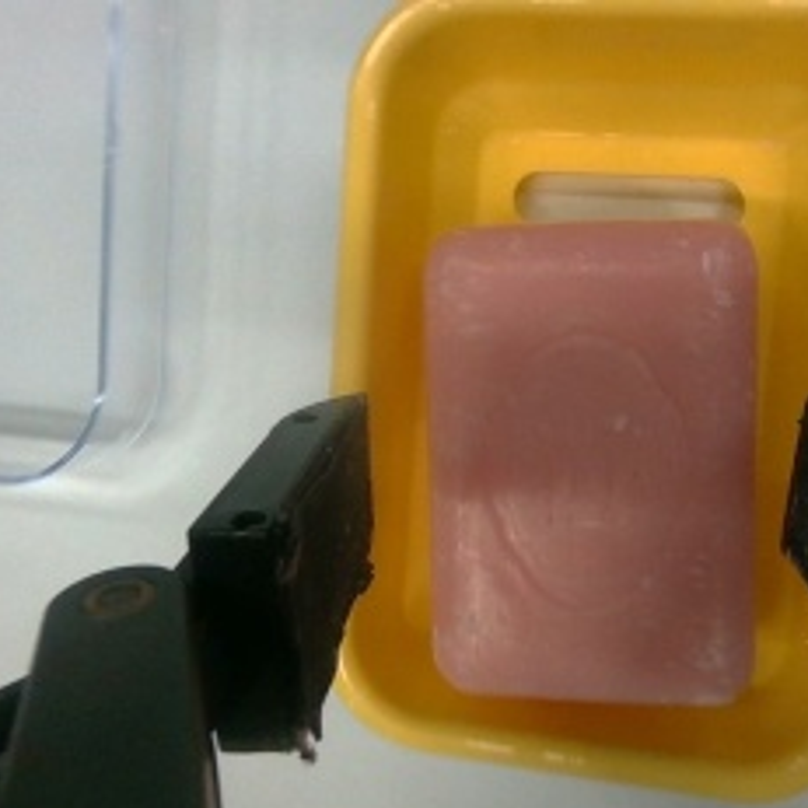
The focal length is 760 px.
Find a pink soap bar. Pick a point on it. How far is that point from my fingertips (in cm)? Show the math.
Where the fingertips would meet: at (566, 463), depth ≈ 11.2 cm
Pink soap bar: at (585, 313), depth ≈ 11.6 cm
Ahead = object depth - fingertip depth = 11.6 - 11.2 = 0.4 cm
Right of the fingertips ≈ 0.3 cm
Down from the fingertips ≈ -2.3 cm
Total distance = √(ahead² + right² + down²) = √(0.4² + 0.3² + (-2.3)²) = 2.4 cm
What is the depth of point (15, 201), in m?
0.18
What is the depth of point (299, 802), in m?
0.18
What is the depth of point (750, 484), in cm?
11.7
